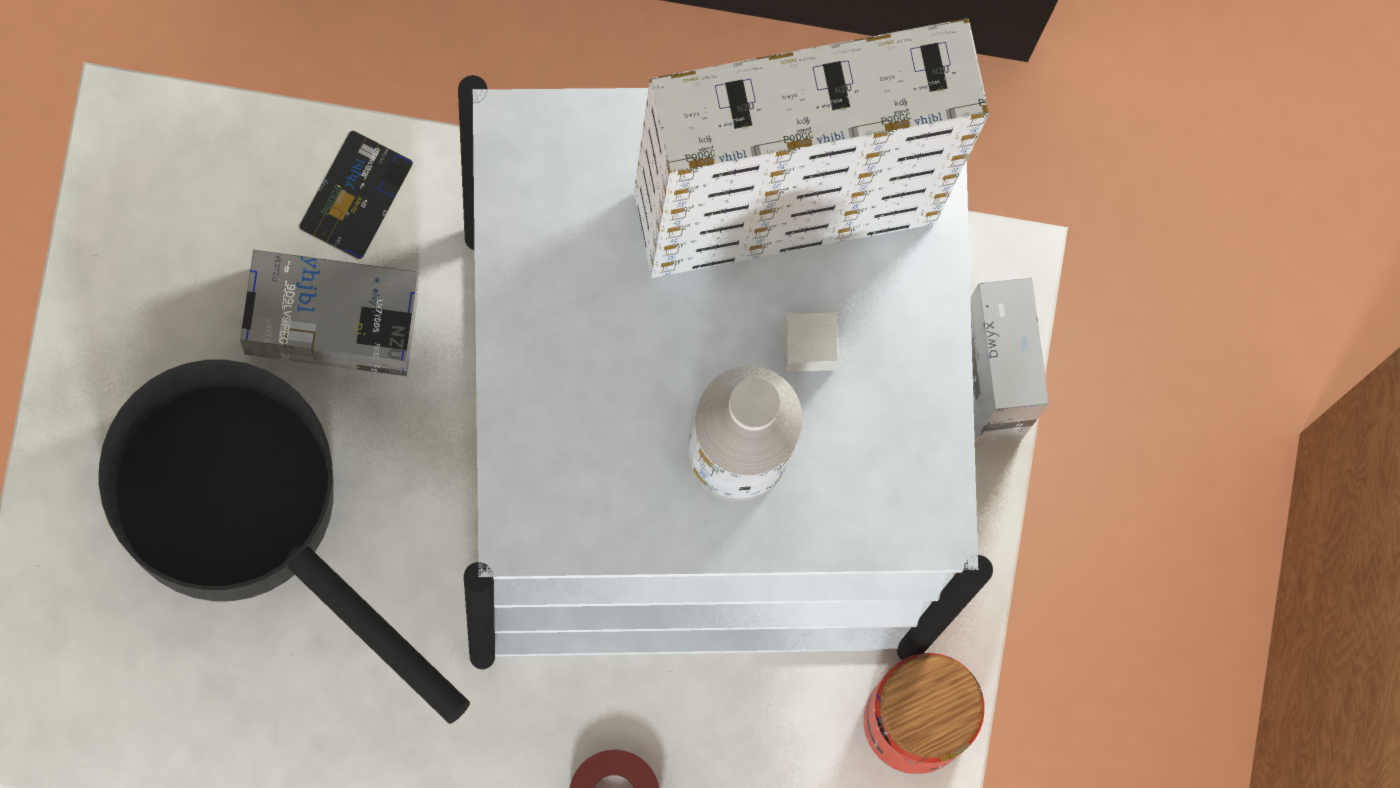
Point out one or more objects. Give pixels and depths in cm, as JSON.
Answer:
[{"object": "block", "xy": [810, 341], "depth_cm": 291.7}, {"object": "box", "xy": [1006, 361], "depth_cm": 328.8}]

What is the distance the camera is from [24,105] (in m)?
4.257

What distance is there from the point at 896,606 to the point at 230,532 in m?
0.518

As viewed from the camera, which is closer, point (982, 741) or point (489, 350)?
point (489, 350)

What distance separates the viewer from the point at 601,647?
3.408 meters

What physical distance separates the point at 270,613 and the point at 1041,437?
41.62 inches

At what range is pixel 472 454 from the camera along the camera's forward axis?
3.439 metres

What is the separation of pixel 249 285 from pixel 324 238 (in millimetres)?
97

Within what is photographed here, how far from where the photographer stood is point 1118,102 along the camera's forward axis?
4302 mm

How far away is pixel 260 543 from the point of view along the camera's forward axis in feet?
11.213

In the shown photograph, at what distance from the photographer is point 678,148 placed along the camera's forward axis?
2.630 metres

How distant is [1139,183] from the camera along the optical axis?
168.92 inches

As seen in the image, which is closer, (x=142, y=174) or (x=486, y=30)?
(x=142, y=174)

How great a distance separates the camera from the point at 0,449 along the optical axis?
4.206 metres

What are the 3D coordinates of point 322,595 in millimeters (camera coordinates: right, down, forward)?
(-274, 146, 3320)

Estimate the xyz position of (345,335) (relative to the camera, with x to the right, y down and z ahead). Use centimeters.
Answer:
(-26.2, -4.3, 338.2)

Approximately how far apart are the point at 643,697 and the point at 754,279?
1.822 ft

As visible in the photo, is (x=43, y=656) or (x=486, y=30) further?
(x=486, y=30)
